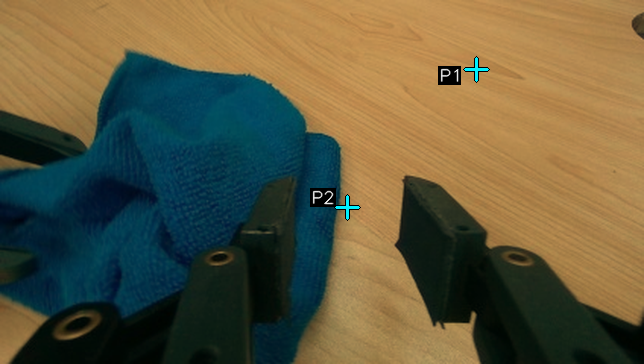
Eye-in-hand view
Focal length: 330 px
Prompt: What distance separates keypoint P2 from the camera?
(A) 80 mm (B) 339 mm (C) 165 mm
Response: C

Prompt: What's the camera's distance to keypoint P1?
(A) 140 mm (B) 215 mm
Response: B

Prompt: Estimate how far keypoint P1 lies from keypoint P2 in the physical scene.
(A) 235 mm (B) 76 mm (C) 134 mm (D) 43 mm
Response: C

